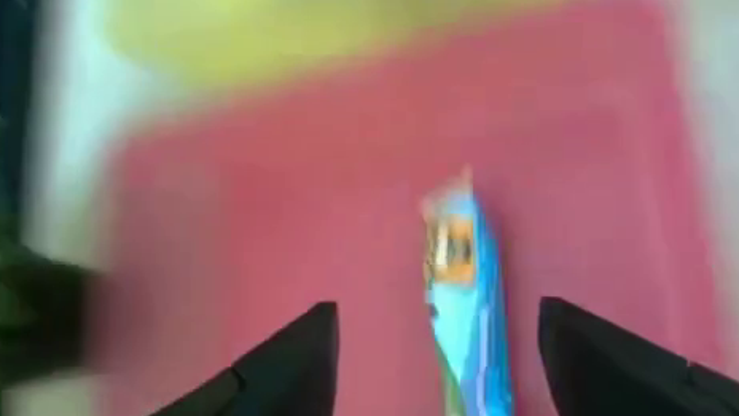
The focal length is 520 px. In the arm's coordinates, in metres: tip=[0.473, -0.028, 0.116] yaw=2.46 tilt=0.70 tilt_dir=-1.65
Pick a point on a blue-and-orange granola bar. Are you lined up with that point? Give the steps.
Blue-and-orange granola bar: at (464, 356)
Where the gripper would land if lowered straight down: (534, 324)
Offset right in the image ≈ -0.020 m
Offset up in the image ≈ -0.011 m
Image right, in the arm's axes = (cos(yaw), sin(yaw)) = (cos(2.46), sin(2.46)) = (-0.777, 0.630)
Image up, in the arm's axes = (-sin(yaw), cos(yaw)) = (-0.630, -0.777)
Move = offset right * image right + offset up * image up = -0.020 * (-0.777, 0.630) + (-0.011) * (-0.630, -0.777) = (0.022, -0.004) m
Target = tip + move = (0.473, -0.028) + (0.022, -0.004) = (0.495, -0.032) m
Length of the move = sqrt(0.022^2 + (-0.004)^2) = 0.022 m
Lined up (within 0.02 m)? 0.022 >= 0.02, so no
